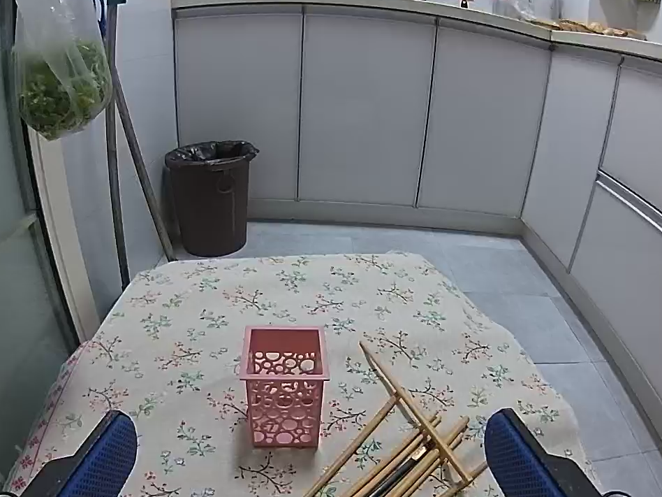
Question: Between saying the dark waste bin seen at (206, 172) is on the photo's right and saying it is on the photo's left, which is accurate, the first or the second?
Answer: the second

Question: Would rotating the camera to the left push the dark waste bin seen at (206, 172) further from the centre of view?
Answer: no

